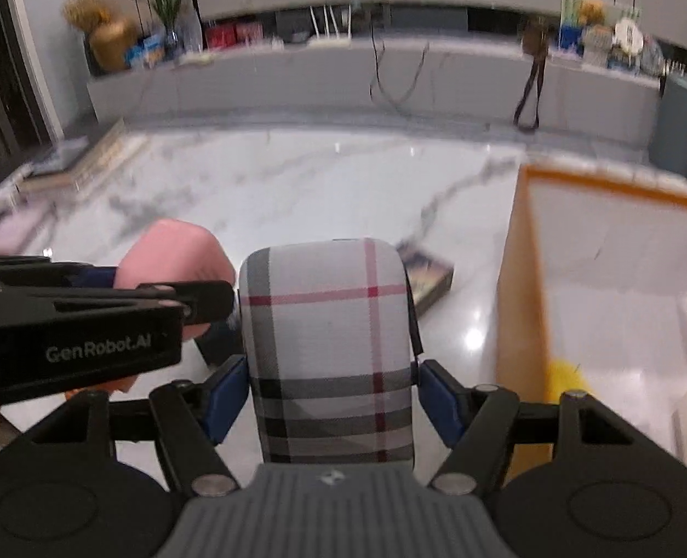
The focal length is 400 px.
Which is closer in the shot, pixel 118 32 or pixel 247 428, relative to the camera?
pixel 247 428

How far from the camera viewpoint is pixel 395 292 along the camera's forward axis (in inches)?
5.14

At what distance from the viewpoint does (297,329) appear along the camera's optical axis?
12.7 centimetres

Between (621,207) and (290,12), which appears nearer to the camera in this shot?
(621,207)

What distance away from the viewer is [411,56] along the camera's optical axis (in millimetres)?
1477

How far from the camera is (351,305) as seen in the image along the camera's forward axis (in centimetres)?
12.9

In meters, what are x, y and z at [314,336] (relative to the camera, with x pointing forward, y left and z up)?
(0.127, 0.009, -0.018)

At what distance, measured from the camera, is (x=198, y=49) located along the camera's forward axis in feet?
6.144

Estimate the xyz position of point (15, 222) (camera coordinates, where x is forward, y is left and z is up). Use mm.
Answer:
(496, 522, 87)

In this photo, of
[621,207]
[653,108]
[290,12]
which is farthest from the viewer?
[290,12]

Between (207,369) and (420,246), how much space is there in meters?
0.225

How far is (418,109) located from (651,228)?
1518 mm

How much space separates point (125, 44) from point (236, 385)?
2524mm

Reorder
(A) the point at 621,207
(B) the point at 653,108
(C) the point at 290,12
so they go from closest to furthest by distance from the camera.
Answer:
(A) the point at 621,207 → (B) the point at 653,108 → (C) the point at 290,12

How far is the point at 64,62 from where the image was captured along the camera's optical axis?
193.7cm

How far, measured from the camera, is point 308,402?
0.416 ft

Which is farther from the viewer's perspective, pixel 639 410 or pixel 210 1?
pixel 210 1

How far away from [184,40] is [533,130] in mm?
1828

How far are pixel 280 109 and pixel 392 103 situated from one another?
1.768 feet

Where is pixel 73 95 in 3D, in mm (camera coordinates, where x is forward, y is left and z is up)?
(2098, 1796, 1217)

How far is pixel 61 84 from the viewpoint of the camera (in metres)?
1.984

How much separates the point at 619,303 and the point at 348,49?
1580 millimetres

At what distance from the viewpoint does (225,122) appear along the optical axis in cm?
178.7
